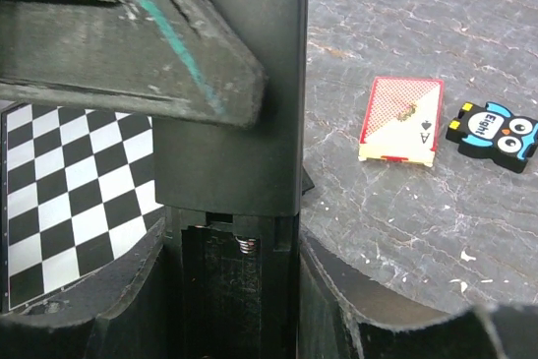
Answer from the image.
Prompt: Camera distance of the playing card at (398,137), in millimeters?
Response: 386 mm

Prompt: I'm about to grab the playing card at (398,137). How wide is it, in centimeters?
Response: 7 cm

